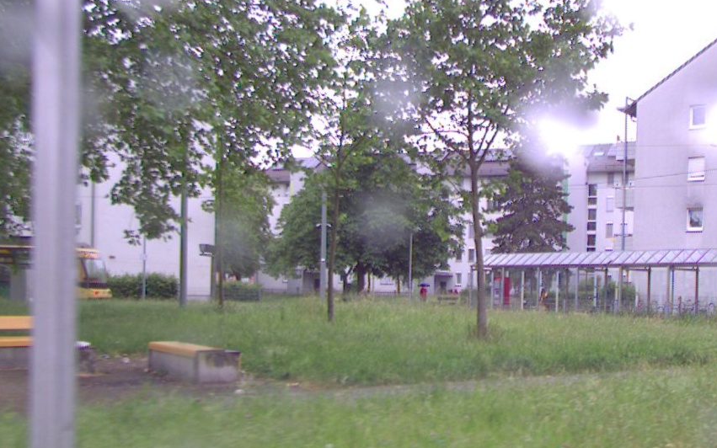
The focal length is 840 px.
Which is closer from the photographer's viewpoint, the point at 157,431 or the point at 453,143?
the point at 157,431

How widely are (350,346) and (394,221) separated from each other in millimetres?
33670

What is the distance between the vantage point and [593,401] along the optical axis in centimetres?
755

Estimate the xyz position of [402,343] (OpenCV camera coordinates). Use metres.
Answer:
(0.86, 2.21, 16.03)

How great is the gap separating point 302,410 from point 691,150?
4073 cm

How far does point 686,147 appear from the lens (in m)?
43.2

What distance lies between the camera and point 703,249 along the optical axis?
35.7 meters

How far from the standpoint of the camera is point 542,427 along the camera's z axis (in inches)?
252

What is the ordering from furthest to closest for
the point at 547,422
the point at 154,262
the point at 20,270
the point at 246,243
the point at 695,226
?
the point at 246,243, the point at 154,262, the point at 695,226, the point at 20,270, the point at 547,422

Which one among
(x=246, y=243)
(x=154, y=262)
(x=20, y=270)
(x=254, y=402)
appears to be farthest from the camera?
(x=246, y=243)

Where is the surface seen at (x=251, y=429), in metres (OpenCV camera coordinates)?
(-0.76, 1.44, 6.12)

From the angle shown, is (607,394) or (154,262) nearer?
(607,394)

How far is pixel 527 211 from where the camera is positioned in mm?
77338

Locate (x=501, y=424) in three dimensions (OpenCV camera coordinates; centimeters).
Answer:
(127, 171, 721)

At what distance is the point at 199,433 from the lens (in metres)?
6.24

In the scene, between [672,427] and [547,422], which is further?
[547,422]

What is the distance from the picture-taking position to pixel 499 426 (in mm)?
7024

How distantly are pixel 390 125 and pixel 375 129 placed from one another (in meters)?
2.32

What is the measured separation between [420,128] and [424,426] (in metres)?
14.2

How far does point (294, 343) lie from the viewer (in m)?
15.9

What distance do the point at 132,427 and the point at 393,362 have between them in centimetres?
728

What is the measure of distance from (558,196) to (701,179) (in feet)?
117

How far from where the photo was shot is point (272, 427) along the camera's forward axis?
6.39m
